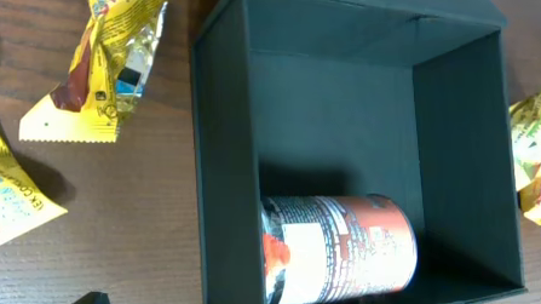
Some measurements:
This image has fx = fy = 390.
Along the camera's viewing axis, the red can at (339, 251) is 8.5 in out.
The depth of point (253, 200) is 7.4 in.
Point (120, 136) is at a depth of 9.3 in.
